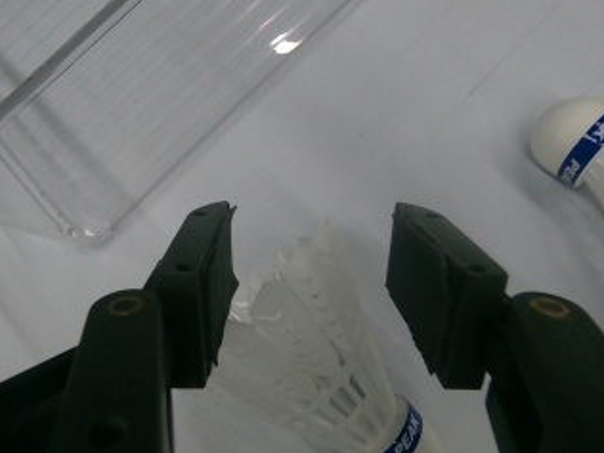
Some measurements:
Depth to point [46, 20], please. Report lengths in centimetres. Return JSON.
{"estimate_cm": 18.4}
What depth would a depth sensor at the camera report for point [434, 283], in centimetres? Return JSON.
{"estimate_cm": 8.3}
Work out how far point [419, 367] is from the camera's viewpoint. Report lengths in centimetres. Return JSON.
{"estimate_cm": 14.0}
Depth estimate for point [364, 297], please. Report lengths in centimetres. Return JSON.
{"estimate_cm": 14.7}
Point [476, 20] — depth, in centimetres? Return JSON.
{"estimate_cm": 16.8}
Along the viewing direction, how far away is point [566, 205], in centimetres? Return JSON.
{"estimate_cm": 14.9}
